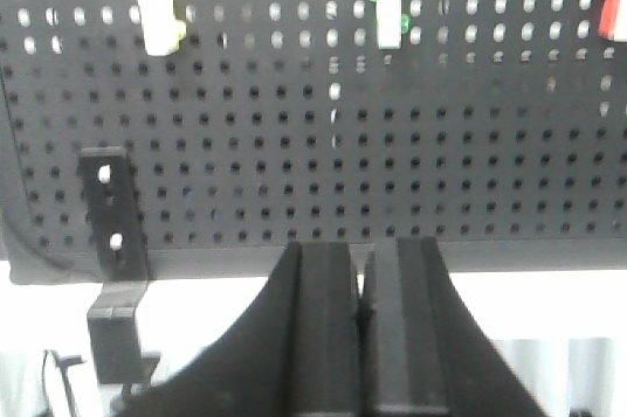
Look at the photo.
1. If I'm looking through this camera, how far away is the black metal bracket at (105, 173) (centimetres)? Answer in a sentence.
The camera is 36 centimetres from the black metal bracket at (105, 173).
